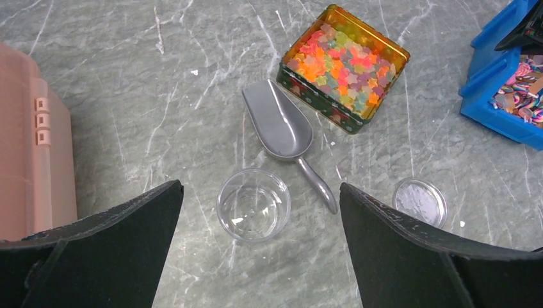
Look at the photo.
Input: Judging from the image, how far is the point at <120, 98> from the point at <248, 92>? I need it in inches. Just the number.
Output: 7.9
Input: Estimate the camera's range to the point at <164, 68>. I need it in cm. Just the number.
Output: 46.0
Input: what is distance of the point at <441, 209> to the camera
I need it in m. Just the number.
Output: 0.440
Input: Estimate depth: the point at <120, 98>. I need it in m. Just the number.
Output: 0.433
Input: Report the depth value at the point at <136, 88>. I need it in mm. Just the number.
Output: 441
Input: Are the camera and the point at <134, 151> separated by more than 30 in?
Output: no
